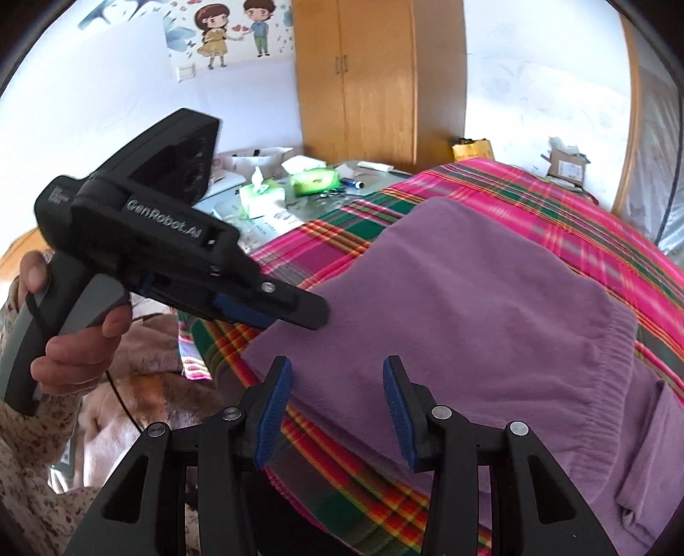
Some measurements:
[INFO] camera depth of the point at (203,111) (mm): 987
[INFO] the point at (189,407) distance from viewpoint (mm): 398
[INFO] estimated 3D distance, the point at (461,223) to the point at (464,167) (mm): 371
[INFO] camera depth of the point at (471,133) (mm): 1180
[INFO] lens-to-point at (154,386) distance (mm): 406
